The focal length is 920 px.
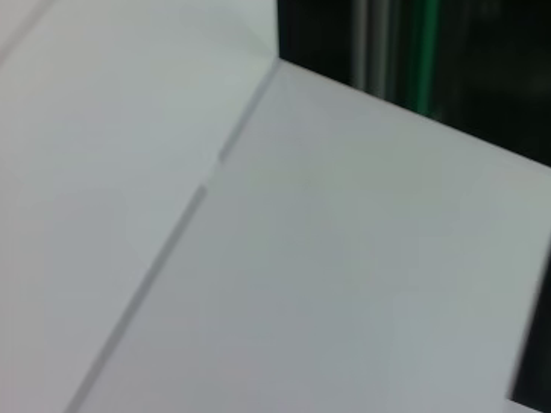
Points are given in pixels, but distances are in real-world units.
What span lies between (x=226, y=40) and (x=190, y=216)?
0.187 m

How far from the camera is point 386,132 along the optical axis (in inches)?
42.69

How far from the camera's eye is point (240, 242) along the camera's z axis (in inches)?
38.22

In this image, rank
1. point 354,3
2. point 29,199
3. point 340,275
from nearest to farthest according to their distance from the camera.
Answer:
point 29,199, point 340,275, point 354,3

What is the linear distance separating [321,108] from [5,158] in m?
0.512

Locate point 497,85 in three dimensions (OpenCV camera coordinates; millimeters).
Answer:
(656, -358, 2704)

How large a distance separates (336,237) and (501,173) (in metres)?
0.225

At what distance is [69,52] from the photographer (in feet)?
2.238

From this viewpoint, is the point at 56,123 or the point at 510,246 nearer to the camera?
the point at 56,123

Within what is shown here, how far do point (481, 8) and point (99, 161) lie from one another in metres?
2.058

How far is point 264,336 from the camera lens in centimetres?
91.9

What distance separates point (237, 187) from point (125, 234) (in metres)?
0.188

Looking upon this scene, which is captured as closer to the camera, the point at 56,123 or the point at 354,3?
the point at 56,123

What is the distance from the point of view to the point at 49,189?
27.85 inches

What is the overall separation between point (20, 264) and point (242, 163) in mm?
370

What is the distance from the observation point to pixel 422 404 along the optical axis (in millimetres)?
900

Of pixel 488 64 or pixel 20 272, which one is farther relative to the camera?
pixel 488 64

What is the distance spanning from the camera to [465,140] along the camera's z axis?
43.10 inches

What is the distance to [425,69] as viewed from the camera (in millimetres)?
2613

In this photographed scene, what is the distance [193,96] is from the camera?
91.2 cm

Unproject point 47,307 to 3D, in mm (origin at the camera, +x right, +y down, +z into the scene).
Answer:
(-182, 81, 759)

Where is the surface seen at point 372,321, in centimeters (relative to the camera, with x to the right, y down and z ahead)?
(9.9, 11.8, 94.2)

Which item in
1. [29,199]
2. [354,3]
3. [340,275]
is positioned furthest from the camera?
[354,3]
